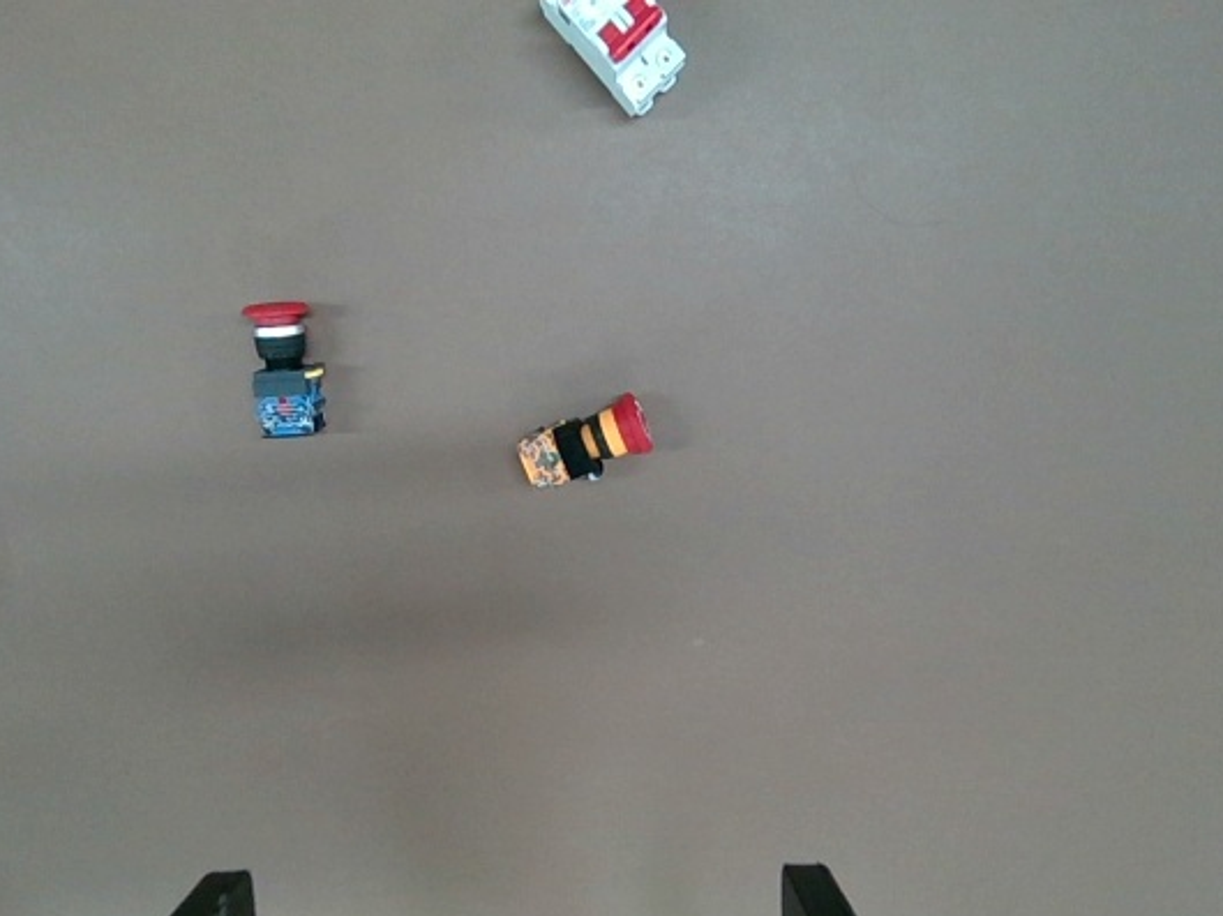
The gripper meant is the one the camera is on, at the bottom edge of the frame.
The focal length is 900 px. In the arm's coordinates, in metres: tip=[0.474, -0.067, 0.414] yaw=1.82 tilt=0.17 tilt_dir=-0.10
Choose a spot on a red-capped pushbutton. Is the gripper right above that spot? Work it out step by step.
Red-capped pushbutton: pixel (282, 312)
Going straight down, the gripper lands at: (591, 477)
Error right in the picture ≈ -0.178 m
Error up in the picture ≈ 0.100 m
Picture right, in the arm's axes = (cos(yaw), sin(yaw)) = (cos(1.82), sin(1.82)) = (-0.247, 0.969)
Picture up, in the arm's axes = (-sin(yaw), cos(yaw)) = (-0.969, -0.247)
Move = error right · picture right + error up · picture up = -0.178 · (-0.247, 0.969) + 0.100 · (-0.969, -0.247) = (-0.053, -0.197) m
New position = tip + move = (0.474, -0.067) + (-0.053, -0.197) = (0.421, -0.264) m
Length of the move = √((-0.053)² + (-0.197)²) = 0.204 m
Lined up (within 0.02 m)? 0.204 ≥ 0.02, so no
